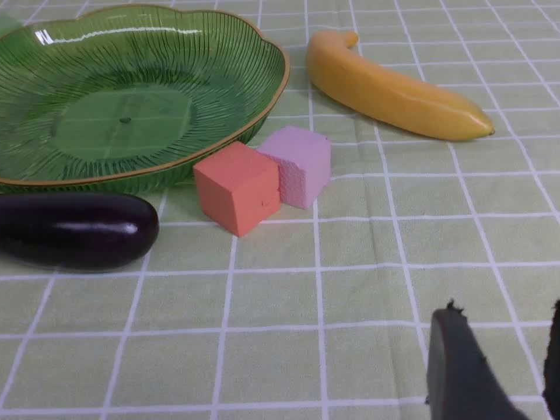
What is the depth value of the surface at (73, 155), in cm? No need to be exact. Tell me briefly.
The surface at (73, 155) is at a depth of 38cm.
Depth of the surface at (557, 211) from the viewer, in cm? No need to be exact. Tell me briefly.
From the viewpoint of this photo, the surface at (557, 211) is 31cm away.
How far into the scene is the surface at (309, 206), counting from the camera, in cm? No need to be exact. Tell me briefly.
From where the picture was taken, the surface at (309, 206) is about 32cm away.
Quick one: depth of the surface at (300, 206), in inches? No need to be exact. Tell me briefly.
The estimated depth of the surface at (300, 206) from the camera is 13in.
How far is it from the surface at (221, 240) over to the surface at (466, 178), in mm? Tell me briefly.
The vector from the surface at (221, 240) to the surface at (466, 178) has a length of 161mm.
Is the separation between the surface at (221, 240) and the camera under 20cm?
No
